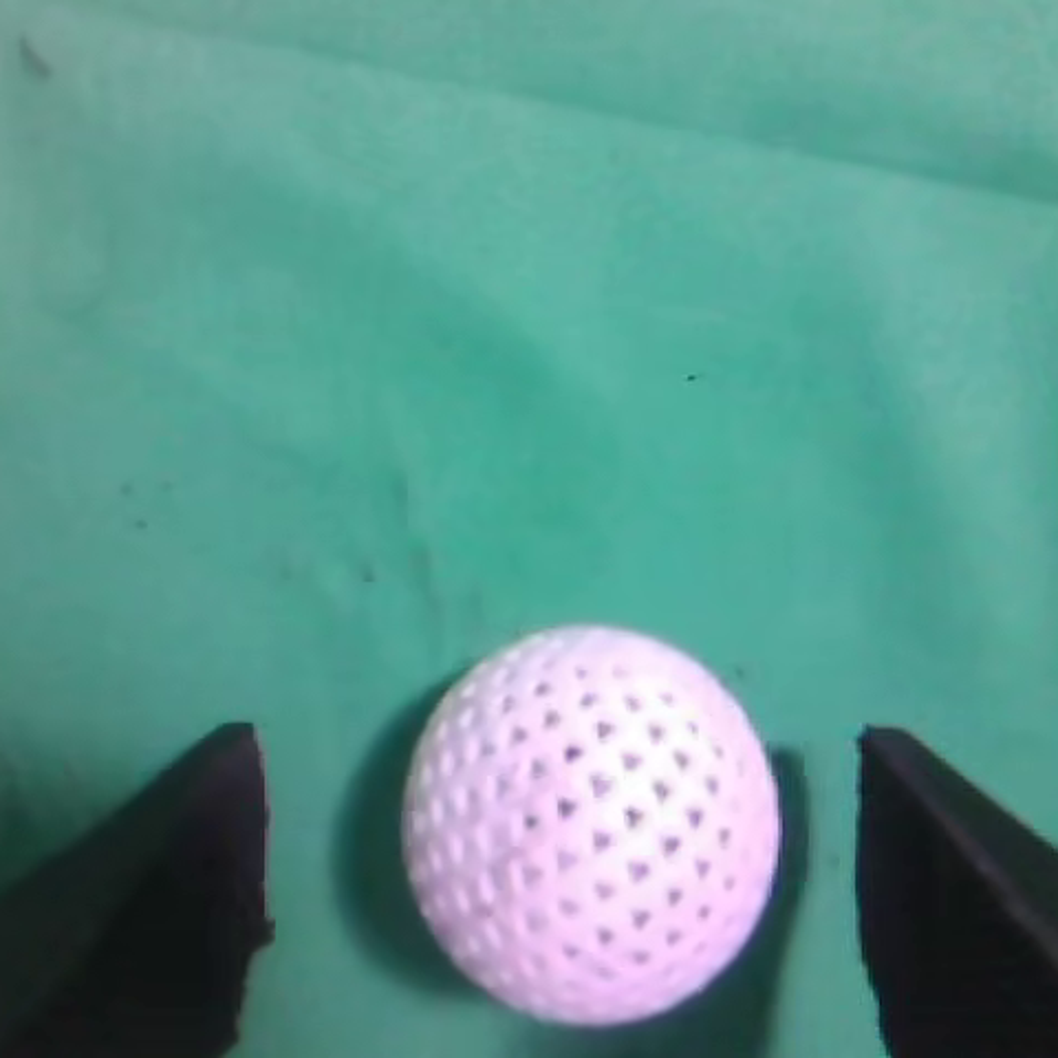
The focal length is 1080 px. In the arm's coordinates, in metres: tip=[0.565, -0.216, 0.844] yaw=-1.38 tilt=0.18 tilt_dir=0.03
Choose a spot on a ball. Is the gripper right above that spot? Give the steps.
Ball: at (594, 823)
Where the gripper would land: (552, 716)
Offset right in the picture ≈ 0.004 m
Offset up in the picture ≈ -0.003 m
Picture right, in the arm's axes = (cos(yaw), sin(yaw)) = (cos(-1.38), sin(-1.38)) = (0.190, -0.982)
Picture up, in the arm's axes = (-sin(yaw), cos(yaw)) = (0.982, 0.190)
Move = offset right × picture right + offset up × picture up = 0.004 × (0.190, -0.982) + (-0.003) × (0.982, 0.190) = (-0.002, -0.004) m
Target = tip + move = (0.565, -0.216) + (-0.002, -0.004) = (0.563, -0.220) m
Length of the move = √((-0.002)² + (-0.004)²) = 0.004 m
Lined up (within 0.02 m)? 0.004 < 0.02, so yes
